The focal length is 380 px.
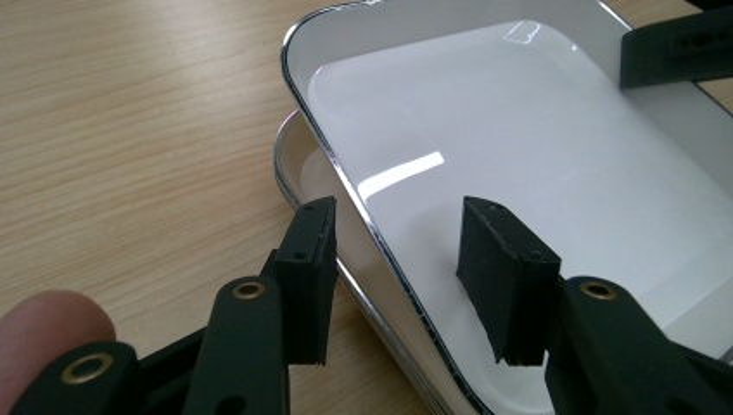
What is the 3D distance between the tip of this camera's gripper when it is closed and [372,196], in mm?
24

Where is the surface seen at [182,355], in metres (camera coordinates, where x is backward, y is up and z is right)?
(-0.062, -0.025, -0.031)

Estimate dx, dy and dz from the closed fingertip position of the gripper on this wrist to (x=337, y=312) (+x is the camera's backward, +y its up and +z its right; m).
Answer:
(-0.015, -0.028, -0.019)

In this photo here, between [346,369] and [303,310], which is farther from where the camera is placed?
[346,369]

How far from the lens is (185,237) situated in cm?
13.8

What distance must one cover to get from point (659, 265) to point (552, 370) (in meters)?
0.105

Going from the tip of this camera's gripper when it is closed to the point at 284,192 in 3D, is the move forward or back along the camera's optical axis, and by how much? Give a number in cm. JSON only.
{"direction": "forward", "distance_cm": 3.7}

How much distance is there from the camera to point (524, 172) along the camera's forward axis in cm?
16.0

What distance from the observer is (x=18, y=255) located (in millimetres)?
128

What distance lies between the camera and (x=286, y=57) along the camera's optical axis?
0.126m

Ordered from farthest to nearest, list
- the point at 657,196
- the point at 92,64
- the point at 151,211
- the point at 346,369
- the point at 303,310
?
the point at 92,64 → the point at 657,196 → the point at 151,211 → the point at 346,369 → the point at 303,310

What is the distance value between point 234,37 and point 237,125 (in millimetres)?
69

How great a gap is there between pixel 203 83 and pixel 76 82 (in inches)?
2.25

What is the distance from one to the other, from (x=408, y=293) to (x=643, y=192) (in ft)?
0.446

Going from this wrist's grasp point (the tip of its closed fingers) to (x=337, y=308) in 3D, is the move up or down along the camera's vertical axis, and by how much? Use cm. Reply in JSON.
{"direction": "down", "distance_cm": 2.7}

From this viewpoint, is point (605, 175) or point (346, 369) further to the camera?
point (605, 175)

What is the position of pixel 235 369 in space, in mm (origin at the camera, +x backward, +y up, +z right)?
(-50, -21, -17)

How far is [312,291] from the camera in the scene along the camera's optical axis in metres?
0.071

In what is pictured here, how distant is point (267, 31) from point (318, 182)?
0.401 feet

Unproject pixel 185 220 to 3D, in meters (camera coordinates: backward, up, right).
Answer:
(-0.142, -0.005, -0.069)

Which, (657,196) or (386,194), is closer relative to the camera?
(386,194)

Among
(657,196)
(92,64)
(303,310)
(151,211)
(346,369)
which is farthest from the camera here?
(92,64)

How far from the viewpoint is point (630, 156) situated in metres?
0.170

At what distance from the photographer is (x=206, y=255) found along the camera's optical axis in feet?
0.443

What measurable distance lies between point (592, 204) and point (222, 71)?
7.25 inches

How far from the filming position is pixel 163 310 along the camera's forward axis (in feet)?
0.403

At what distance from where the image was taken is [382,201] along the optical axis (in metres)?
0.132
